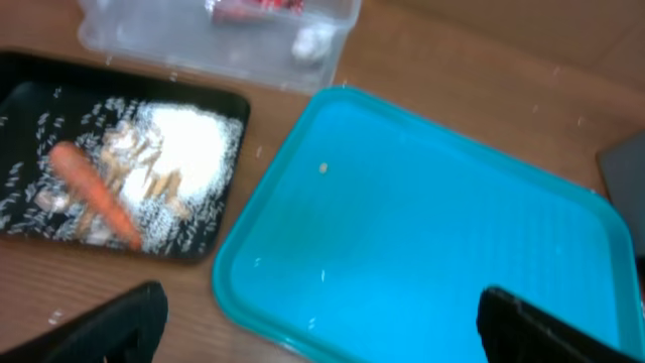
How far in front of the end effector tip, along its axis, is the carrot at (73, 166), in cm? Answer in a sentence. The approach depth from the fingertips to the carrot at (73, 166) is about 18.9cm.
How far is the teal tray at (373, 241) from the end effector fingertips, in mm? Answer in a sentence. From the end effector fingertips to the teal tray at (373, 241) it is 245mm.
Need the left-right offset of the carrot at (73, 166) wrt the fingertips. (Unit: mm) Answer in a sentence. The arm's lateral step to align the jaws with the carrot at (73, 166) is 219mm left.
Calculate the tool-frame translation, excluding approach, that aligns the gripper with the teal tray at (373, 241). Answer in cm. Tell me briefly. The gripper should go 5.1cm right and 12.8cm down.
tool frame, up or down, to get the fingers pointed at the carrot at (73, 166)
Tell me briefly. You'd move down.
